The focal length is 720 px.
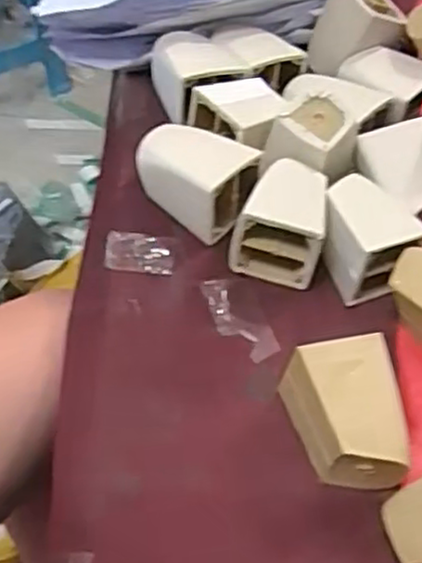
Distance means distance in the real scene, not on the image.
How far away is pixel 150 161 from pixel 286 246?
0.380 feet

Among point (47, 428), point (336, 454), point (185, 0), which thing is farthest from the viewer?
point (185, 0)

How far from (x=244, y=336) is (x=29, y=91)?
1.277 meters

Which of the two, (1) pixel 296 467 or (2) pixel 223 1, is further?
(2) pixel 223 1

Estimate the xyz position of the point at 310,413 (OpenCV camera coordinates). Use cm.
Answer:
(5.7, 7.5, 41.5)

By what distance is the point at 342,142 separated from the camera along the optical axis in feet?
1.700

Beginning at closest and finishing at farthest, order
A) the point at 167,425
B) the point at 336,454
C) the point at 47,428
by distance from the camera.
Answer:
1. the point at 336,454
2. the point at 167,425
3. the point at 47,428

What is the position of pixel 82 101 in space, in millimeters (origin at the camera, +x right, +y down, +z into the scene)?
(-286, -405, 1631)

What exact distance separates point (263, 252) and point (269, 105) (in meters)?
0.125

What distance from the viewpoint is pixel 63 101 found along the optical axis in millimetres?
1611

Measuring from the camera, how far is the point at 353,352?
414 mm

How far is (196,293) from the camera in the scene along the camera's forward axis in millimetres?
499

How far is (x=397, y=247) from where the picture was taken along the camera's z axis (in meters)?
0.464

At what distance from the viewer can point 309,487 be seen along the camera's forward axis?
425 mm

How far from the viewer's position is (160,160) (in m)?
0.513

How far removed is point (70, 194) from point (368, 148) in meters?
1.008

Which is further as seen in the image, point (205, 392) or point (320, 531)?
point (205, 392)

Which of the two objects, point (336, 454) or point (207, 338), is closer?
point (336, 454)

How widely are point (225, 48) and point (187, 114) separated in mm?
77

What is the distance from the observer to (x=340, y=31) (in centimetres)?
61.3

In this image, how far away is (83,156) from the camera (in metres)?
1.508

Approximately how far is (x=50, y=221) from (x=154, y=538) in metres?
1.031

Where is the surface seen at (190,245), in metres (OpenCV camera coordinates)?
(-0.014, -0.027, 0.522)
